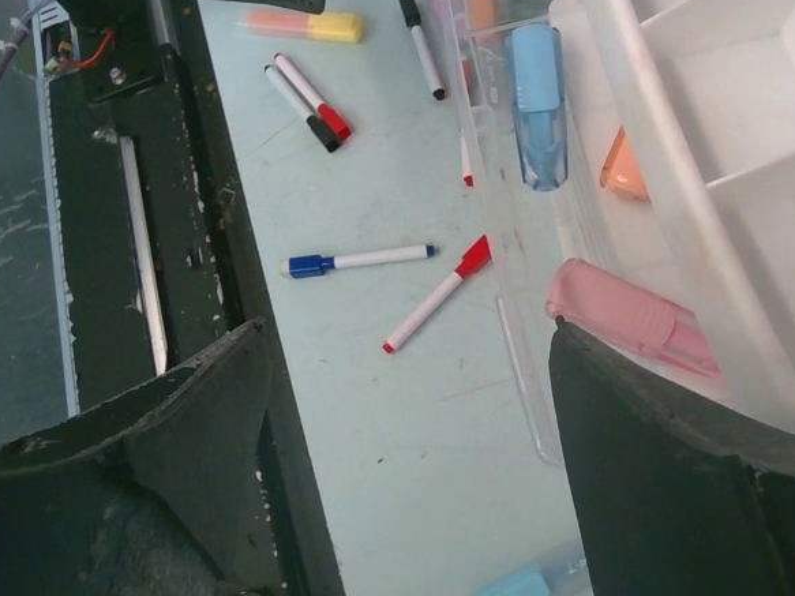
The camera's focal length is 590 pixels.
- Should a hand pushing the red-capped marker at (476, 255) toward the gripper rest on its right side, camera's view?
- yes
- With two side-by-side cameras at this spot, which would have the bigger pixel offset between views: the pale blue highlighter at (532, 42) or the blue-capped marker at (311, 265)?
- the pale blue highlighter
- If a tool sweeps the pale blue highlighter at (532, 42) rightward in the camera image, does the pale blue highlighter at (532, 42) get closer to the blue-capped marker at (311, 265)?
- no
- Which side of the pale blue highlighter at (532, 42) is its near side to the gripper, right or left, as the camera sees it?
- left
- To grab the blue-capped marker at (311, 265), should the gripper head left or right in the camera's view?
- left
- A robot must reject the incorrect claim about distance to the camera. Which does it reject: the pale blue highlighter at (532, 42) is nearer or the blue-capped marker at (311, 265) is nearer?
- the blue-capped marker is nearer
